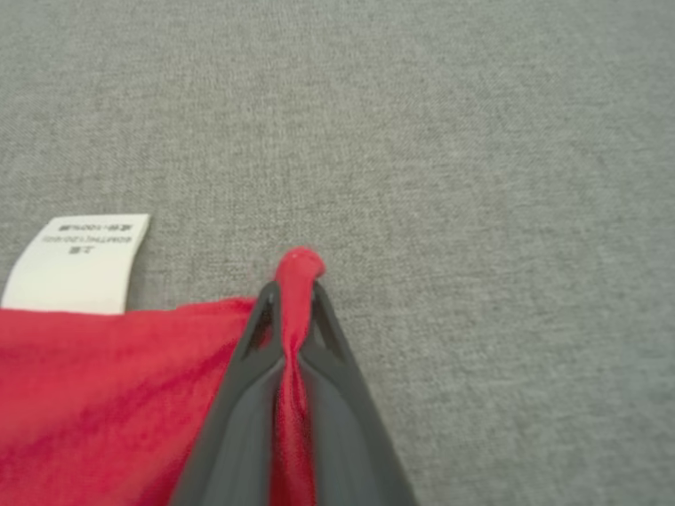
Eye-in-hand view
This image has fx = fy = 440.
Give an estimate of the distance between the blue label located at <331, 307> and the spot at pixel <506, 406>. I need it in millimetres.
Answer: No blue label in view.
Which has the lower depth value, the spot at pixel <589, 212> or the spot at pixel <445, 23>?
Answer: The spot at pixel <589, 212>.
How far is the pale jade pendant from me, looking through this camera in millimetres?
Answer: No pale jade pendant in view.
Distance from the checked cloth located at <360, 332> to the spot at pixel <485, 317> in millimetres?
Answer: Not visible.
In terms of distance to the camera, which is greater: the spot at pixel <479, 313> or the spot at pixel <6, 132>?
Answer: The spot at pixel <6, 132>.
